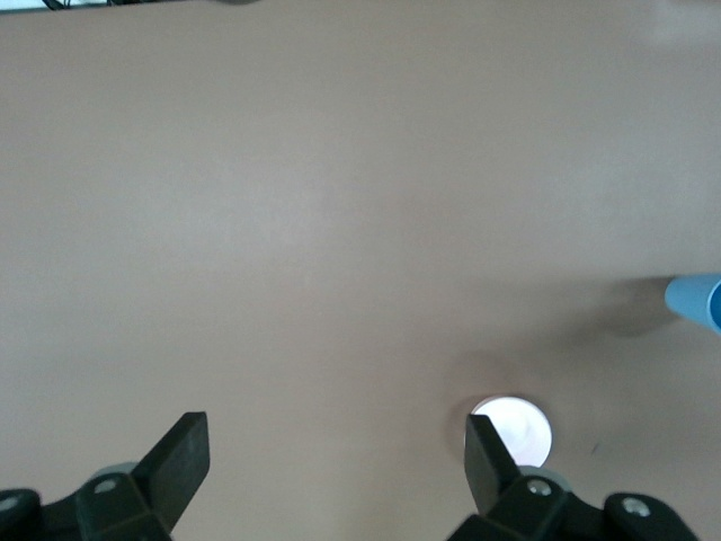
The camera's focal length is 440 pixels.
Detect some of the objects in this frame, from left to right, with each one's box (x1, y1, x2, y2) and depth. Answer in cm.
white round object: [472, 397, 552, 467]; 63.1 cm
blue cup: [665, 274, 721, 334]; 54.5 cm

